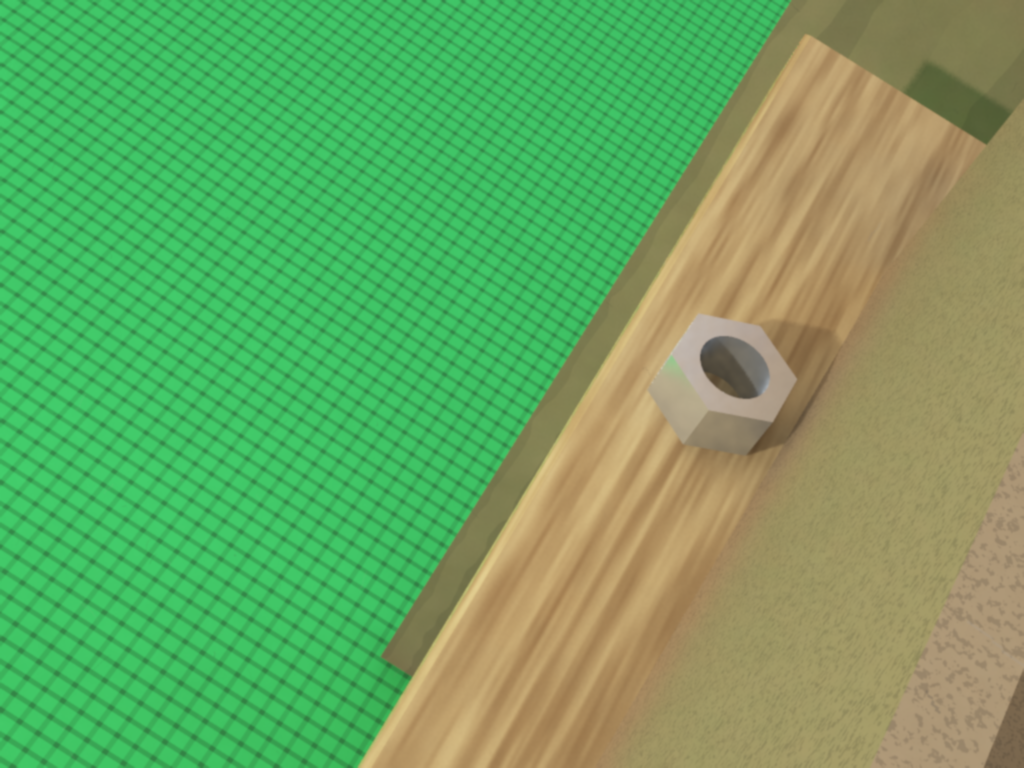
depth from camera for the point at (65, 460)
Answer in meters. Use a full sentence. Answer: Along the camera's viewing axis, the point at (65, 460) is 1.141 m out.
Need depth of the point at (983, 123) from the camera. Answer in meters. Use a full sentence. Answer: In camera coordinates, the point at (983, 123) has a depth of 0.718 m.
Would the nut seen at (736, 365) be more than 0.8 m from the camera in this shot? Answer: nope
